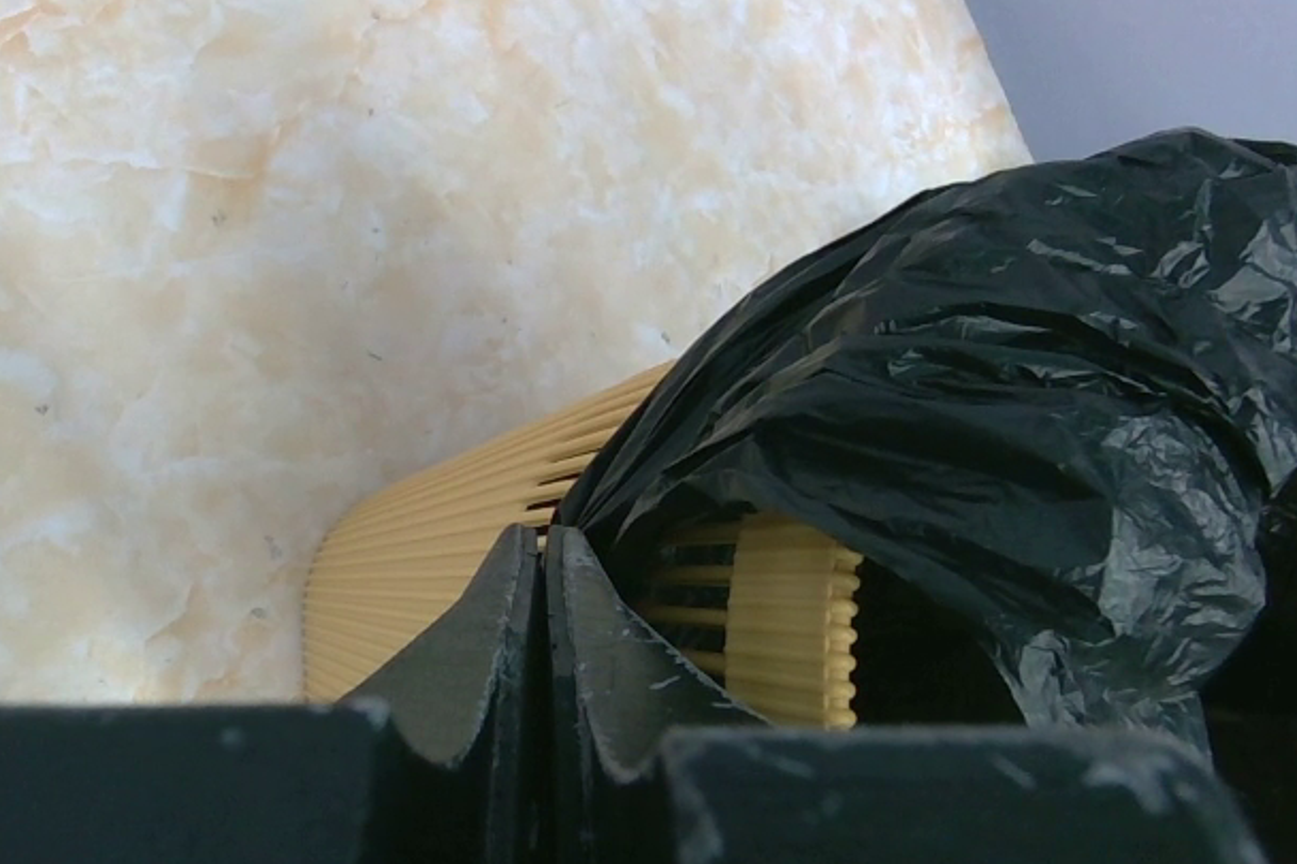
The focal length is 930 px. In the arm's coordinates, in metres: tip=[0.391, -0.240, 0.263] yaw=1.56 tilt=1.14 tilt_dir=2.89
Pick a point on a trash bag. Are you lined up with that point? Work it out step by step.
Trash bag: at (1076, 387)
Going straight down, the gripper lands at: (542, 550)
Offset right in the picture ≈ 0.024 m
Offset up in the picture ≈ 0.012 m
Picture right, in the arm's axes = (cos(yaw), sin(yaw)) = (cos(1.56), sin(1.56)) = (0.011, 1.000)
Picture up, in the arm's axes = (-sin(yaw), cos(yaw)) = (-1.000, 0.011)
Move = offset right · picture right + offset up · picture up = 0.024 · (0.011, 1.000) + 0.012 · (-1.000, 0.011) = (-0.012, 0.024) m
Target = tip + move = (0.391, -0.240) + (-0.012, 0.024) = (0.379, -0.216) m
Length of the move = √((-0.012)² + 0.024²) = 0.027 m
Lined up (within 0.02 m)? 0.027 ≥ 0.02, so no
